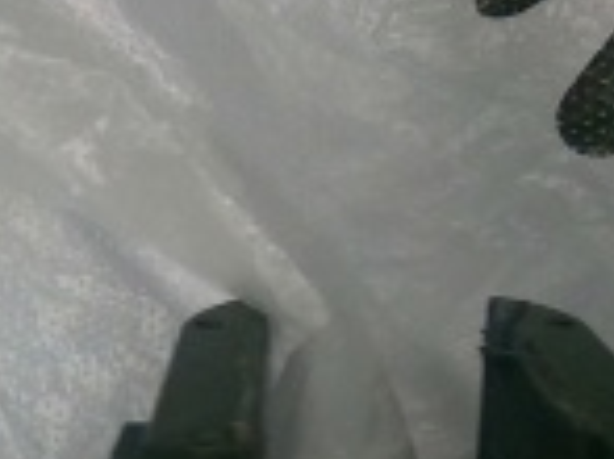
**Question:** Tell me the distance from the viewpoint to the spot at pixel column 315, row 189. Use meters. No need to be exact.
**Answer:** 0.13 m

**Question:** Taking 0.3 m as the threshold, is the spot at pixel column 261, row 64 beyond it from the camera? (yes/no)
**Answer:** No

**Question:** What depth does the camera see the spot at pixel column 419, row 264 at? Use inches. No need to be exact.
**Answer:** 5 in

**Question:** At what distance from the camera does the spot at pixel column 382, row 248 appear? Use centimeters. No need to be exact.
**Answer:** 12 cm

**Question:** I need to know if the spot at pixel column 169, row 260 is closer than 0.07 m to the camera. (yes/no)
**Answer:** No

